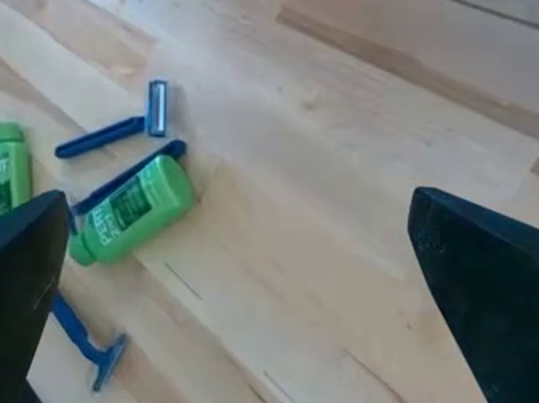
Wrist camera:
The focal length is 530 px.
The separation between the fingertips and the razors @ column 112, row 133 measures 26.6 cm.
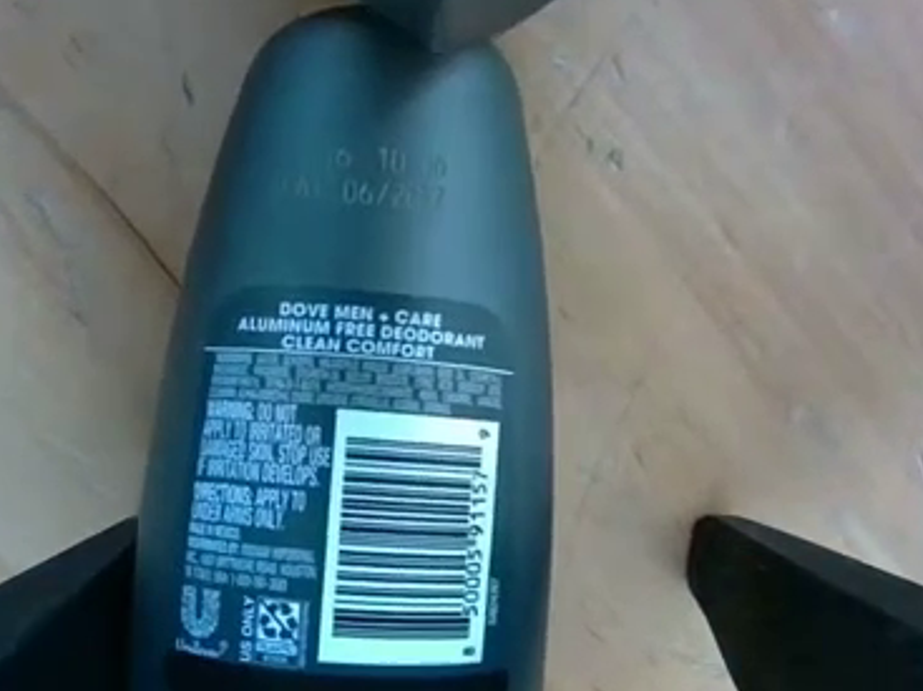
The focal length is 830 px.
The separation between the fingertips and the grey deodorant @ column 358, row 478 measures 4.3 cm.
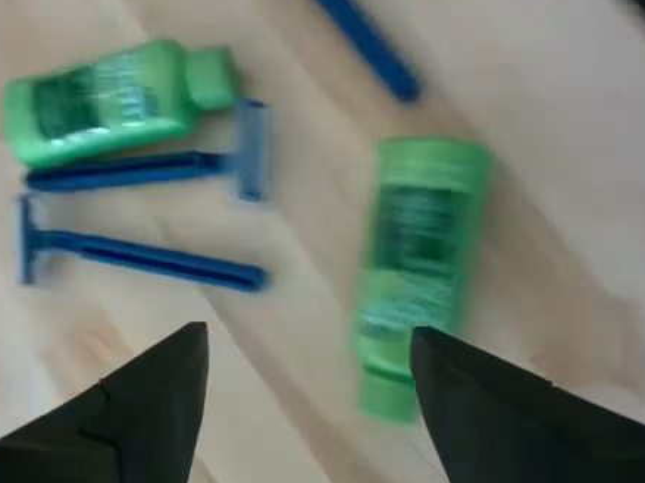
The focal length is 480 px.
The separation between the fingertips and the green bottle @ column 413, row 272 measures 8.6 cm.
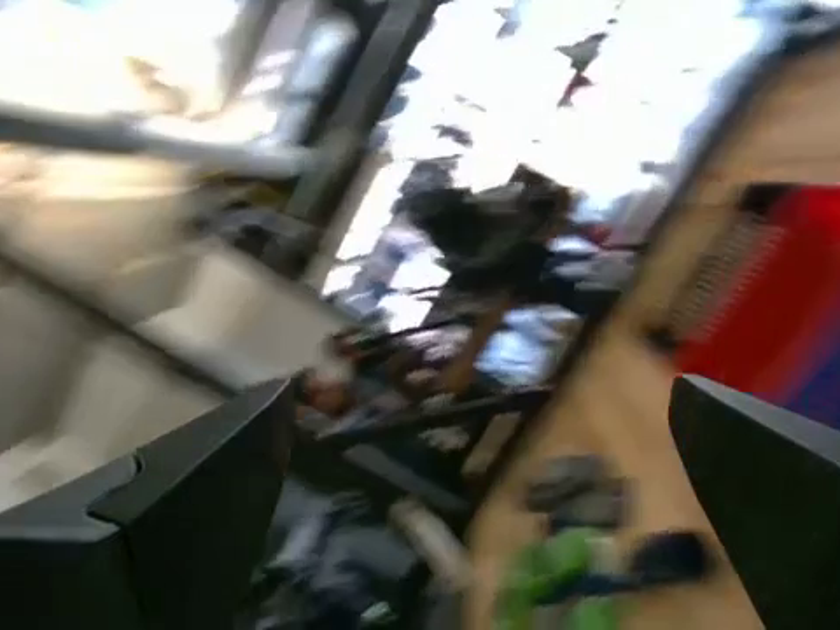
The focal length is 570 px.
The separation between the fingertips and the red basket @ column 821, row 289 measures 35.7 cm.
